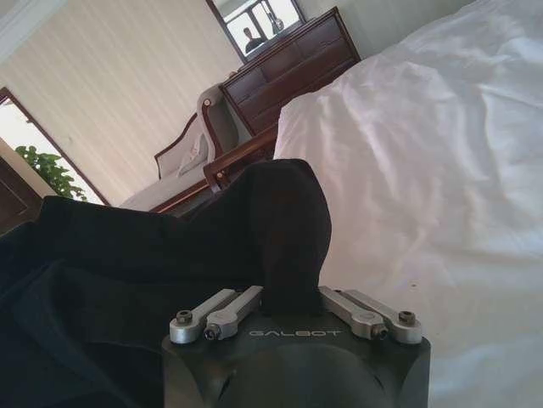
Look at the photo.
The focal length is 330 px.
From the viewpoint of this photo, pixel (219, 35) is 126.1in away.
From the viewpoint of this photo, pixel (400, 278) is 13.8in away.
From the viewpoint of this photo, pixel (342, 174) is 24.5in away.
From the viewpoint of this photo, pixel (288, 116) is 51.6in away.
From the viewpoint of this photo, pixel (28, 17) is 127.2in away.
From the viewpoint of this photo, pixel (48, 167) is 190.8in away.
